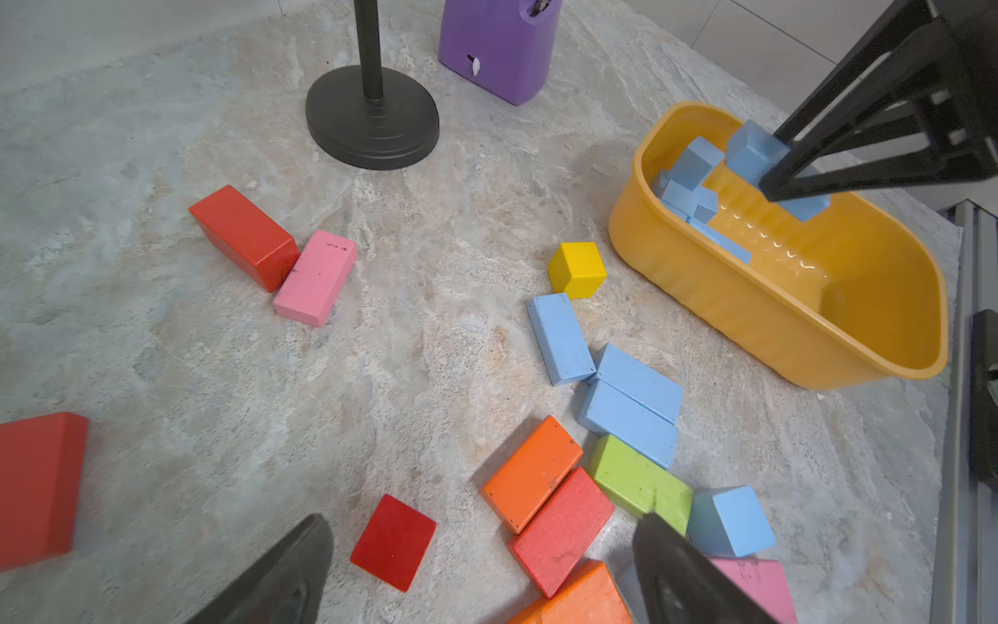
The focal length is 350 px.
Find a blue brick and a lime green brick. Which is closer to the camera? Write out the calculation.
Blue brick: at (566, 354), depth ≈ 22.9 cm
Lime green brick: at (639, 484), depth ≈ 20.2 cm
Comparison: 20.2 < 22.9
Answer: lime green brick
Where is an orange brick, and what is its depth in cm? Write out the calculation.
Position in the image: (528, 477)
Endpoints: (496, 514), (569, 435)
Size in the image = sqrt((569 - 496)^2 + (514 - 435)^2) = 108 px
True size ≈ 5.8 cm
Depth = focal length * true size / size in the image = 350 * 5.8 / 108 = 18.8 cm
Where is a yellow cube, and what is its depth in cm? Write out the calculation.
Position in the image: (577, 269)
Endpoints: (548, 271), (605, 269)
Size in the image = sqrt((605 - 548)^2 + (271 - 269)^2) = 57 px
True size ≈ 4.0 cm
Depth = focal length * true size / size in the image = 350 * 4.0 / 57 = 24.6 cm
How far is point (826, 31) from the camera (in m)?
0.415
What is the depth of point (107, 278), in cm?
20.8
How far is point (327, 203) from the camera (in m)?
0.260
